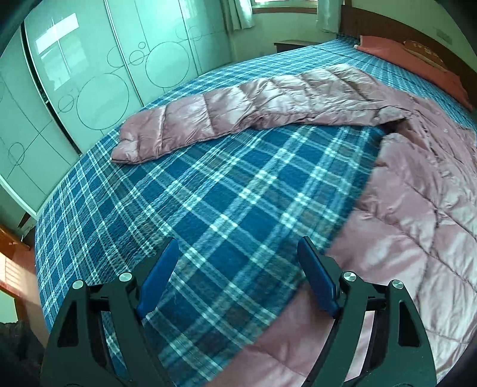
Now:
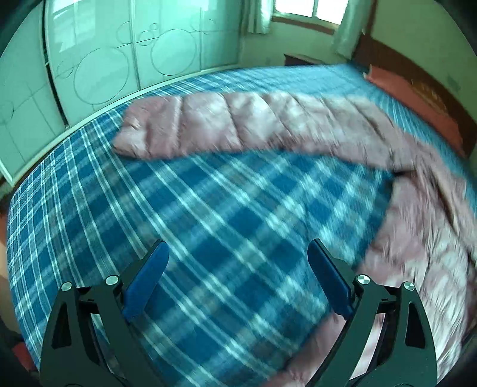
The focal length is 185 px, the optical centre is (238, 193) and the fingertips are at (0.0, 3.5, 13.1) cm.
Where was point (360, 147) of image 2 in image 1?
[339, 111]
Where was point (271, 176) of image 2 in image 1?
[241, 152]
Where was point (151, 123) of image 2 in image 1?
[140, 133]
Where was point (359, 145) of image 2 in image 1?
[338, 110]
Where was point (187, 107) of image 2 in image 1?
[168, 112]
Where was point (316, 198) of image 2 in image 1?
[291, 166]
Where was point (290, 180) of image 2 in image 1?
[261, 154]
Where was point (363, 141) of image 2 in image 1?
[343, 106]
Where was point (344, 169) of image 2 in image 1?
[324, 135]
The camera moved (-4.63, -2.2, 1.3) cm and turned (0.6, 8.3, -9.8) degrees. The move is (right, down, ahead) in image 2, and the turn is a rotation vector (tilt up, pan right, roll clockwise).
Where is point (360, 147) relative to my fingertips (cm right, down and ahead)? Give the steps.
Same point in image 1: (339, 111)
Lens distortion: too large to triangulate
Depth ≈ 20.3 cm
Right of the camera ≈ 16.5 cm
Down from the camera ≈ -6.2 cm
Offset = (right, down, depth) - fingertips = (16.5, -6.2, 20.3) - (0.0, 3.5, 13.1) = (16.5, -9.7, 7.2) cm
Would closing now pinch that exact spot? no
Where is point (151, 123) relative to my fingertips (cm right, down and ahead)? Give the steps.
Same point in image 1: (140, 133)
Lens distortion: too large to triangulate
Depth ≈ 18.6 cm
Right of the camera ≈ -10.0 cm
Down from the camera ≈ -8.1 cm
Offset = (right, down, depth) - fingertips = (-10.0, -8.1, 18.6) - (0.0, 3.5, 13.1) = (-10.0, -11.6, 5.5) cm
Would closing now pinch that exact spot? no
